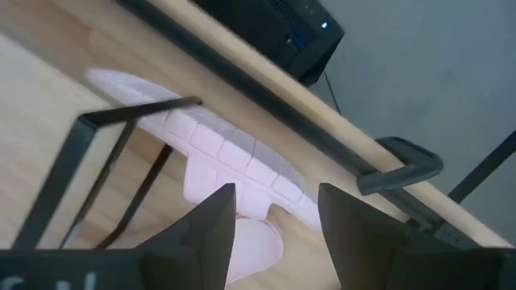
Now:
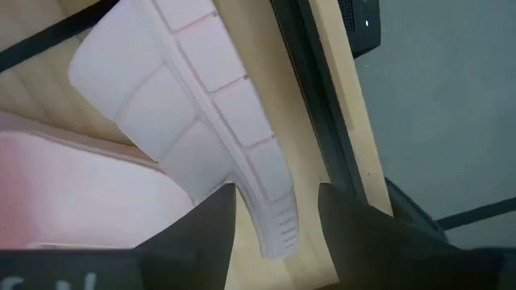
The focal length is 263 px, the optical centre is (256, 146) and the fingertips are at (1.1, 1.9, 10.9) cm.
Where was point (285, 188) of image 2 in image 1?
[298, 192]
